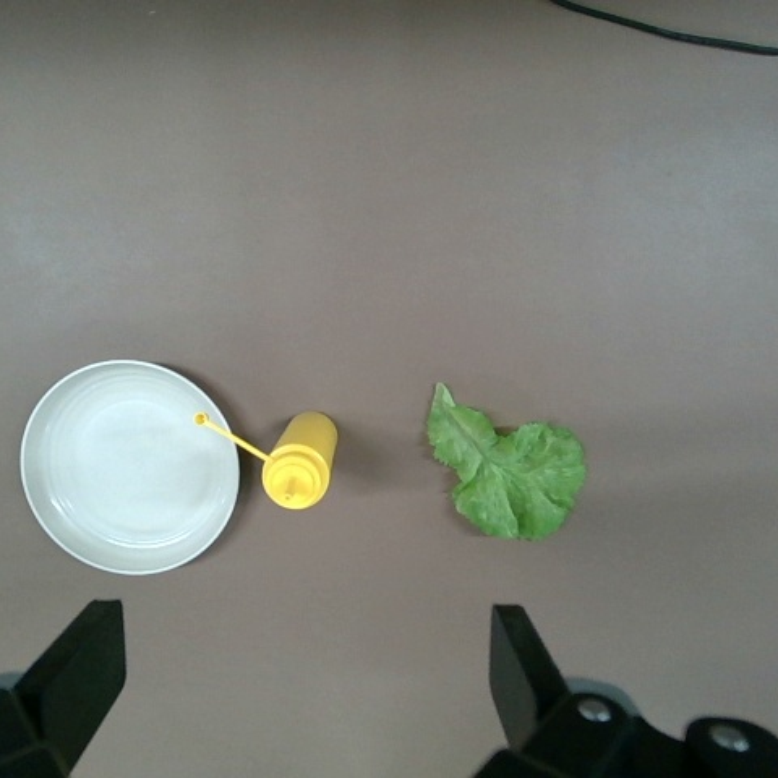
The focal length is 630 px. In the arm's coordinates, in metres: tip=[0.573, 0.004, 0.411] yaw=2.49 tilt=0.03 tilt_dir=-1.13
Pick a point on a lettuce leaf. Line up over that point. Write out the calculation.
Lettuce leaf: at (521, 477)
Where the gripper would land: (352, 411)
Offset right in the image ≈ 0.152 m
Offset up in the image ≈ -0.060 m
Image right, in the arm's axes = (cos(yaw), sin(yaw)) = (cos(2.49), sin(2.49)) = (-0.795, 0.606)
Image up, in the arm's axes = (-sin(yaw), cos(yaw)) = (-0.606, -0.795)
Move = offset right × image right + offset up × image up = 0.152 × (-0.795, 0.606) + (-0.060) × (-0.606, -0.795) = (-0.084, 0.140) m
New position = tip + move = (0.573, 0.004) + (-0.084, 0.140) = (0.489, 0.144) m
Length of the move = √((-0.084)² + 0.140²) = 0.163 m
Lined up before the move (within 0.02 m)? 0.163 ≥ 0.02, so no
